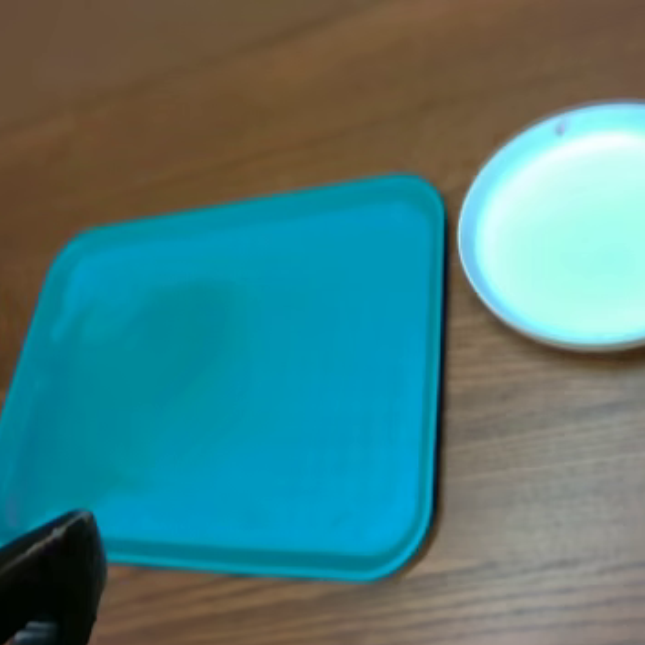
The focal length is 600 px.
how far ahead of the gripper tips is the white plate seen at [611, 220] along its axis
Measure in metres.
around 0.327 m
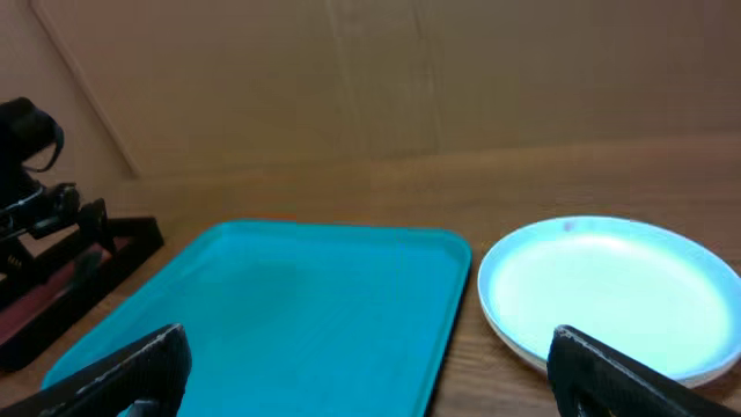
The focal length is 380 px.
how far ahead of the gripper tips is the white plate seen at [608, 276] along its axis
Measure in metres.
around 0.205 m
